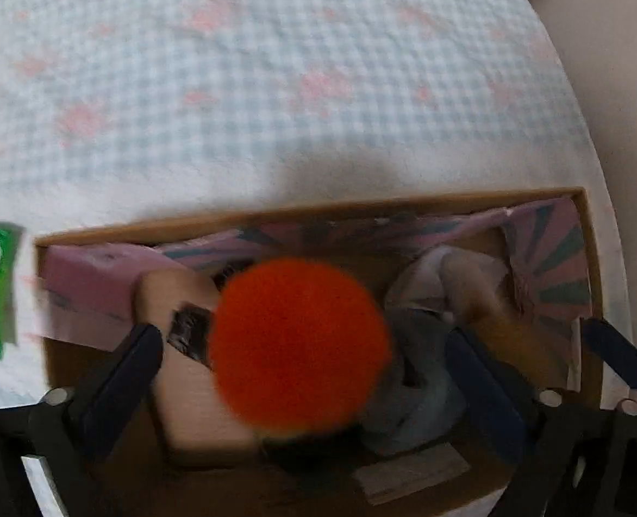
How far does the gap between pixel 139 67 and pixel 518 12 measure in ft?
1.381

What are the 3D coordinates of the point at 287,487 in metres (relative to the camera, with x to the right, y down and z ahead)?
(-0.017, 0.139, 0.167)

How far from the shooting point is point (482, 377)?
0.084 meters

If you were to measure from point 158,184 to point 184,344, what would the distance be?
0.112 m

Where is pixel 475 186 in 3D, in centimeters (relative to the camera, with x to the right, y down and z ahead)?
(13.0, -5.8, 25.1)

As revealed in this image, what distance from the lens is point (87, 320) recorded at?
14.5 centimetres

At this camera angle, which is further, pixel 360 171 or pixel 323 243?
pixel 360 171

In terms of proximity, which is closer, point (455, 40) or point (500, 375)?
point (500, 375)

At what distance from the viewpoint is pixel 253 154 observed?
0.223 m

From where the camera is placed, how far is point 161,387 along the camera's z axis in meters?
0.197

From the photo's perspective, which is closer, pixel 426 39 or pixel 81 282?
pixel 81 282

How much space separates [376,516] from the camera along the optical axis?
12.9cm

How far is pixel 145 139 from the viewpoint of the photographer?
0.699ft

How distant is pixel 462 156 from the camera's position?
0.251 meters

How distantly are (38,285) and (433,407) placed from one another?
0.665 feet

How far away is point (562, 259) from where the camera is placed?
0.178 m

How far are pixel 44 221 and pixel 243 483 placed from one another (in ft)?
0.795

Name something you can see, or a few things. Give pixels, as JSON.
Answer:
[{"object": "orange pompom", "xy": [300, 345]}]
